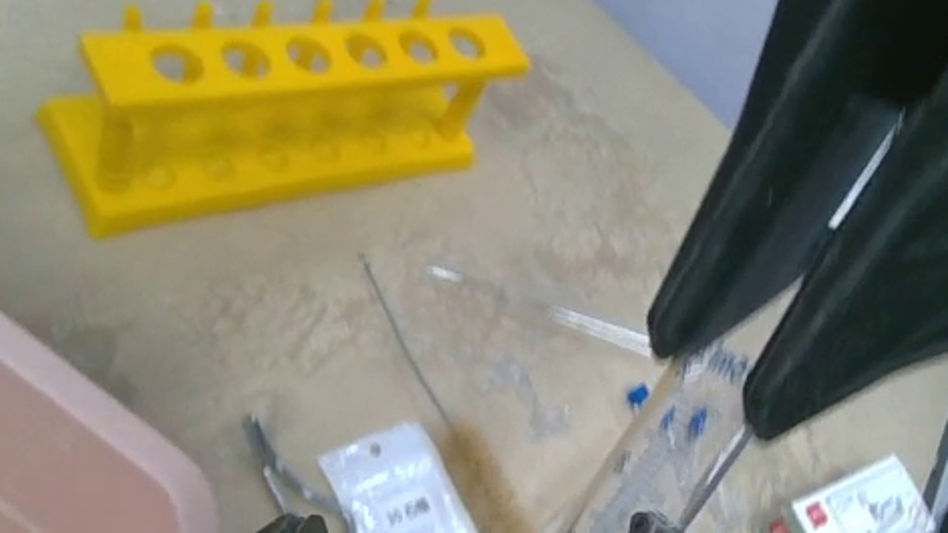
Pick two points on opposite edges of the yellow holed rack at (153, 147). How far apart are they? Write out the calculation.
Physical size ≈ 24.8 cm
Edges: (46, 135), (518, 44)
Size in pixels = sqrt((518 - 46)^2 + (135 - 44)^2) = 481 px
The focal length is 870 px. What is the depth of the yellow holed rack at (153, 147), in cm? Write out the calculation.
Distance = focal length * physical size / size in pixels = 870 * 24.8 / 481 = 44.9 cm
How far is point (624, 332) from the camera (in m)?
0.55
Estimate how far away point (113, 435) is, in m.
0.24
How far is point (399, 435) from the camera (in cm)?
44.5
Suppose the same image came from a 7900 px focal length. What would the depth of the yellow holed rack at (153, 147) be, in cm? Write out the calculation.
Distance = focal length * physical size / size in pixels = 7900 * 24.8 / 481 = 407.3 cm
